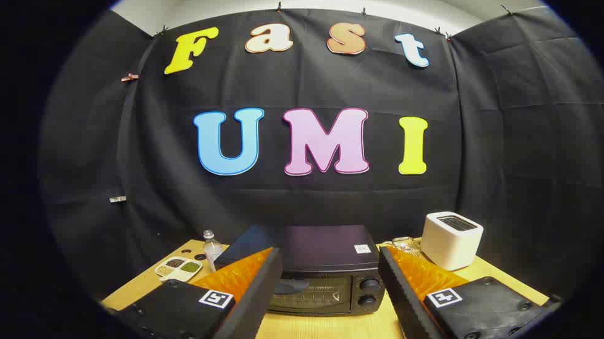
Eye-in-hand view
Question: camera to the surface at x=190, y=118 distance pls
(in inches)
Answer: approx. 33.8in

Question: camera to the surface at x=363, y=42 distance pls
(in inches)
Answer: approx. 32.9in

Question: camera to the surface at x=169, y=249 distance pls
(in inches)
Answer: approx. 32.9in

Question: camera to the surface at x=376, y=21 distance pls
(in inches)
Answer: approx. 32.7in

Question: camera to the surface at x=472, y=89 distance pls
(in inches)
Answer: approx. 30.1in

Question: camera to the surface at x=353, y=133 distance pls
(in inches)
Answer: approx. 32.8in

